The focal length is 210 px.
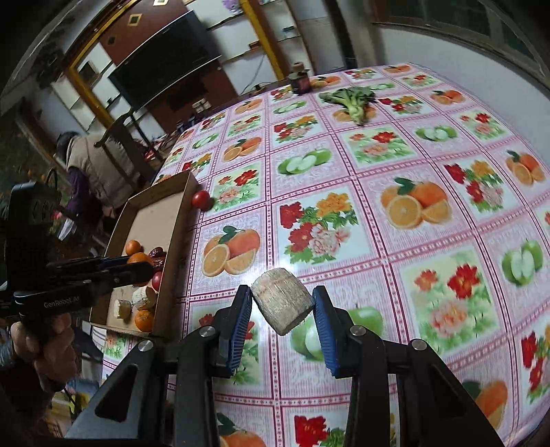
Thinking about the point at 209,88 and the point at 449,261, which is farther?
the point at 209,88

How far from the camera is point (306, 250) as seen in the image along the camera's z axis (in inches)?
9.22

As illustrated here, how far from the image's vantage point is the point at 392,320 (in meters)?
0.163

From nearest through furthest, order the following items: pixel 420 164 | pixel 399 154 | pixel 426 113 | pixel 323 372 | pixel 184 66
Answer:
1. pixel 323 372
2. pixel 420 164
3. pixel 399 154
4. pixel 426 113
5. pixel 184 66

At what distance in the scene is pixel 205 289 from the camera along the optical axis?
0.257m

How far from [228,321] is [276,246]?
0.565ft

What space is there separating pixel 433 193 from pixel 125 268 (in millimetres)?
341

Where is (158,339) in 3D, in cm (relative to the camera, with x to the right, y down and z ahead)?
(-16.1, 13.6, 22.1)

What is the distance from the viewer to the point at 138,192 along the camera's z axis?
1.141 metres

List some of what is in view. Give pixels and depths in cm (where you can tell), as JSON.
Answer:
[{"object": "person", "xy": [93, 169]}, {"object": "beige cut chunk", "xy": [282, 301], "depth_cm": 10.7}]

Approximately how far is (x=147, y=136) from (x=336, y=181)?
3017 millimetres

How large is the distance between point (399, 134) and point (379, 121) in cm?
5.6

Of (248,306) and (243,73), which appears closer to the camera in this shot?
(248,306)

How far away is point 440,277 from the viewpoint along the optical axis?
0.530 ft

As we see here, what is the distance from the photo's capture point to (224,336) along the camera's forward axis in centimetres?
7.3

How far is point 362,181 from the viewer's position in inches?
10.08

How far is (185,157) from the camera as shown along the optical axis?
19.76 inches

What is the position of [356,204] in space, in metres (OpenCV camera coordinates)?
(0.092, -0.039, 0.242)
